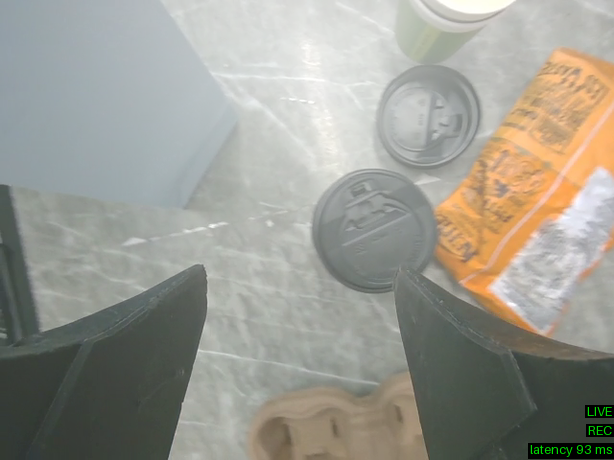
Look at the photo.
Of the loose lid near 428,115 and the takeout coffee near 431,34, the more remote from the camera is the loose lid.
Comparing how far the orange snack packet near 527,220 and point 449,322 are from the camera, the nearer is point 449,322.
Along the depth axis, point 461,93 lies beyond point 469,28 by 70 mm.
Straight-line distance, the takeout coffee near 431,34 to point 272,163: 181 mm.
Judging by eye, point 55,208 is 384 mm from the camera.
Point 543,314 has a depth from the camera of 344 mm.
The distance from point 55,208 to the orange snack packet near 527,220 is 462 mm.
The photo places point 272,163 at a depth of 379 mm.
